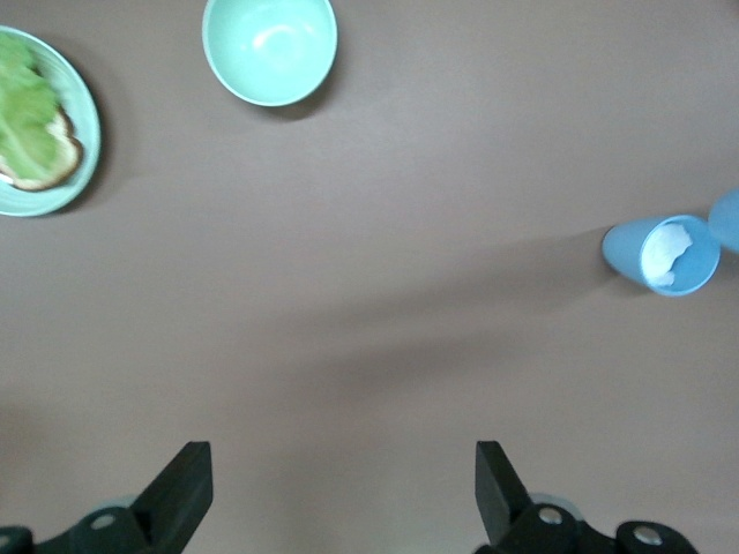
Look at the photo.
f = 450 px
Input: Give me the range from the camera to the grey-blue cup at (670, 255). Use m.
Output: 0.464 m.
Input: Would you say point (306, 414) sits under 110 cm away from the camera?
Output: Yes.
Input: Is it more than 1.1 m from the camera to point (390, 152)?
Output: No.
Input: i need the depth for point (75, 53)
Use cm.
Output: 50.3 cm.
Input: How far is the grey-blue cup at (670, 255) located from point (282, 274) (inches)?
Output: 16.9 in.
